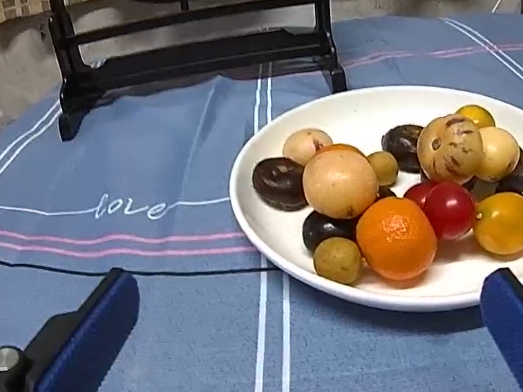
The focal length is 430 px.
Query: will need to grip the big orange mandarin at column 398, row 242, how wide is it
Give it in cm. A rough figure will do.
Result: About 4 cm, judging by the image.
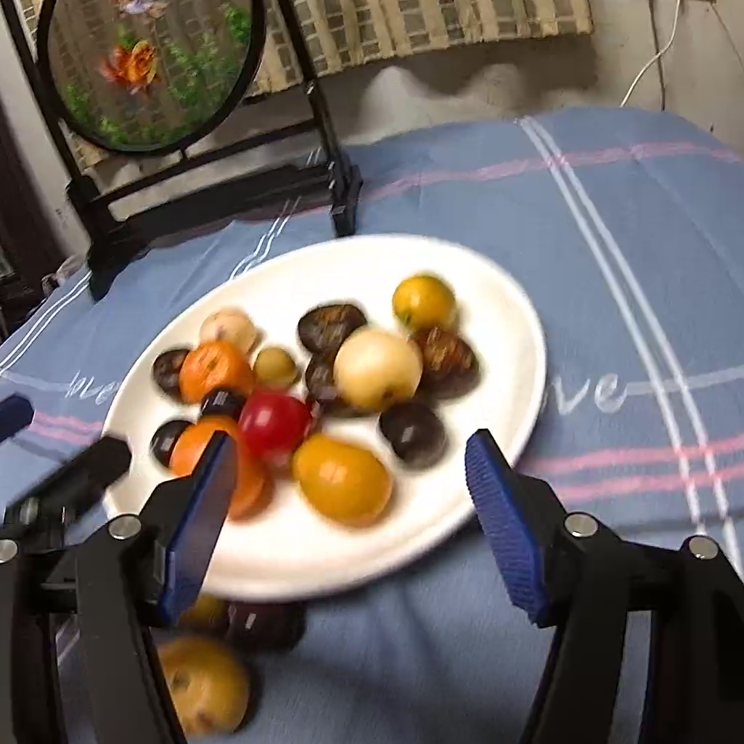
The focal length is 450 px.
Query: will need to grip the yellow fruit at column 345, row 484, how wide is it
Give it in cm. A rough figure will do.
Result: About 4 cm, judging by the image.
